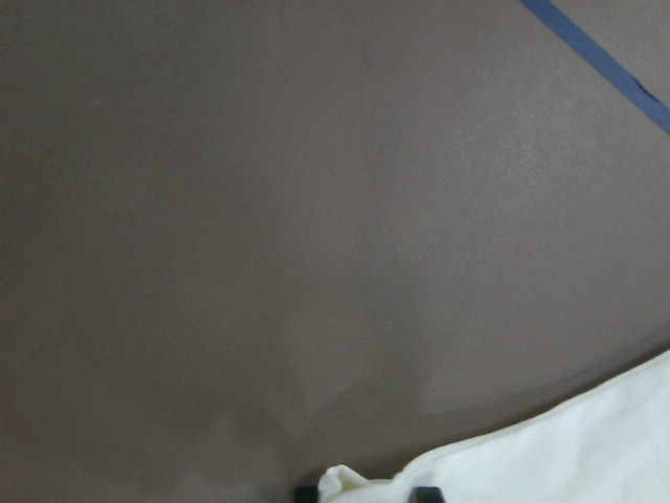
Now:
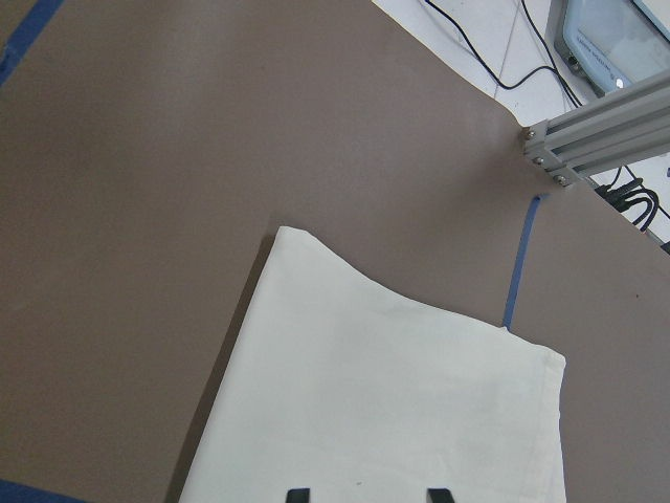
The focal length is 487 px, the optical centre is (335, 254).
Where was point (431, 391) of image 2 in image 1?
out of view
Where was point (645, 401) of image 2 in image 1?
out of view
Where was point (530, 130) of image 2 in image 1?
out of view
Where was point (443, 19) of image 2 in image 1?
out of view
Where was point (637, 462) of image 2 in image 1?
out of view
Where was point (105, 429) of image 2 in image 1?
out of view
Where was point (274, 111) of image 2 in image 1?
out of view
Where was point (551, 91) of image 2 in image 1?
out of view
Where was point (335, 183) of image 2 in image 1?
out of view
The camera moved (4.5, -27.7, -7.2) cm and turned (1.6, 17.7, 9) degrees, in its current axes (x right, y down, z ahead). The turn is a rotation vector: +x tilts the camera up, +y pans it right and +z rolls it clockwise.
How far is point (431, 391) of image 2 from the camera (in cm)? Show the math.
Same point in image 1: out of view, so can't triangulate
Estimated depth ≈ 37.0 cm
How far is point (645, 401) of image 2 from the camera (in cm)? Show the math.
Same point in image 1: out of view, so can't triangulate
Estimated depth ≈ 51.5 cm
